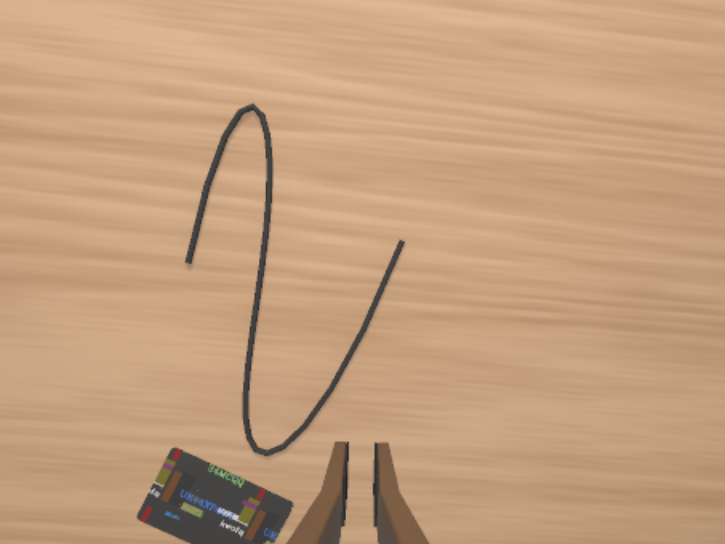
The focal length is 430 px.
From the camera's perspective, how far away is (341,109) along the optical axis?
25.5 cm

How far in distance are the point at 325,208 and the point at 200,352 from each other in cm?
11.8

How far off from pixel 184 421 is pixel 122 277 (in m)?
0.097

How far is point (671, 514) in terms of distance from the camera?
278 millimetres

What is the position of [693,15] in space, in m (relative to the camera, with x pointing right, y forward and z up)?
(0.199, 0.252, 0.154)

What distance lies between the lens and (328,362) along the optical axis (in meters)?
0.267

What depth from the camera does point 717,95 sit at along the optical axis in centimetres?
25.6

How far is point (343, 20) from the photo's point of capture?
0.822 feet

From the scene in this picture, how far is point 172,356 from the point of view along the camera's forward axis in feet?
0.871

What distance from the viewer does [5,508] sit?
0.893 feet

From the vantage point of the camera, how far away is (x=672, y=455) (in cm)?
27.5

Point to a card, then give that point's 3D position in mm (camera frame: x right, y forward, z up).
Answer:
(215, 509), at (-94, 273, -153)

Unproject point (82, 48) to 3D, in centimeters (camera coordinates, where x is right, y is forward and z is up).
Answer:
(-16.0, 25.0, 12.7)

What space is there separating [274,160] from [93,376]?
17.3 centimetres
